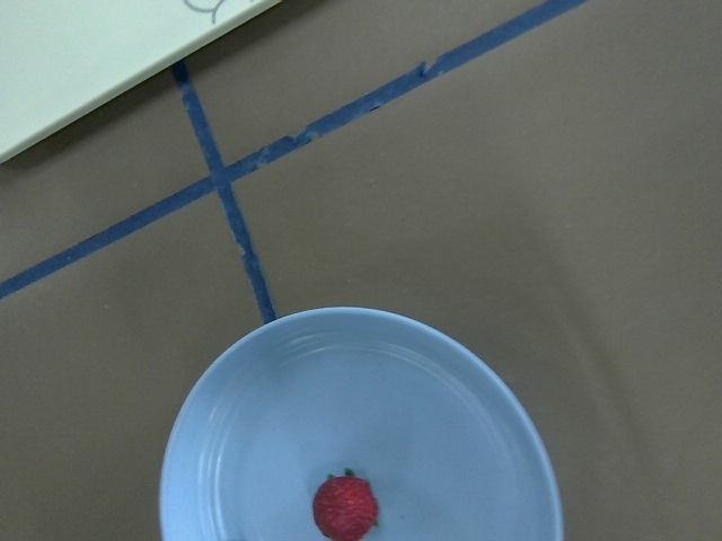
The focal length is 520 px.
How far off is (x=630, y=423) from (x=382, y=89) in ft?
0.63

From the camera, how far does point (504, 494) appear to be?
0.23 m

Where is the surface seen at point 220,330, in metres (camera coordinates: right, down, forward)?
(-0.074, 0.033, 0.272)

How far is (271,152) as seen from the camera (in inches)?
10.76

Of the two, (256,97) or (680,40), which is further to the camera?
(256,97)

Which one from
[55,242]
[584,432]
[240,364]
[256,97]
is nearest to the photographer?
[584,432]

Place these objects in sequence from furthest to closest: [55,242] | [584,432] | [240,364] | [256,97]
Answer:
1. [55,242]
2. [256,97]
3. [240,364]
4. [584,432]

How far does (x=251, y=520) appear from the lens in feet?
0.84

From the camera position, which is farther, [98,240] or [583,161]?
[98,240]

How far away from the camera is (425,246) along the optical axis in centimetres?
25.1

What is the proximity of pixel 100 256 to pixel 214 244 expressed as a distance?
0.07m

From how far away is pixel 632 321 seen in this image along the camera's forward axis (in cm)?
22.8

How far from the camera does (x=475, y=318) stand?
241mm

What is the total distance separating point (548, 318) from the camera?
23.4cm

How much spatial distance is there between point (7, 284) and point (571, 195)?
314 mm

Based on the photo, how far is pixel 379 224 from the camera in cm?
25.7

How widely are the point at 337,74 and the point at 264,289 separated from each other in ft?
0.38

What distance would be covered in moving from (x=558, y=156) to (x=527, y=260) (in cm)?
5.1

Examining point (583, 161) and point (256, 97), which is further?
point (256, 97)

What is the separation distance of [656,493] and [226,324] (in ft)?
0.69

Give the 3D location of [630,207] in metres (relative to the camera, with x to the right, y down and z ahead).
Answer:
(0.120, -0.027, 0.232)

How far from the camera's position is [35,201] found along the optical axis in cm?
30.4

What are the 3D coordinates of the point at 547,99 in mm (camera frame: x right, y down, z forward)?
(87, -79, 244)
